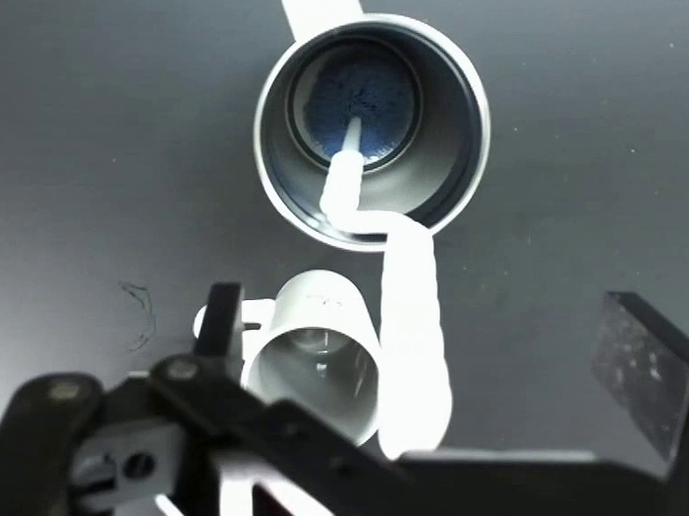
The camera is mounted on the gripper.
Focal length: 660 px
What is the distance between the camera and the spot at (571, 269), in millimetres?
490 millimetres.
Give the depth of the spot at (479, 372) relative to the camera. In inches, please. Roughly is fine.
20 inches.
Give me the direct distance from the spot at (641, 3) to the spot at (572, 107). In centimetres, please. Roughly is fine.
8 centimetres.
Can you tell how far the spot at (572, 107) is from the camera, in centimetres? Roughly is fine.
46 centimetres.
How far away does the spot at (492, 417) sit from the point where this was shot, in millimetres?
524 millimetres.
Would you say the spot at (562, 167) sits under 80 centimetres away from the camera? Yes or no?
Yes.
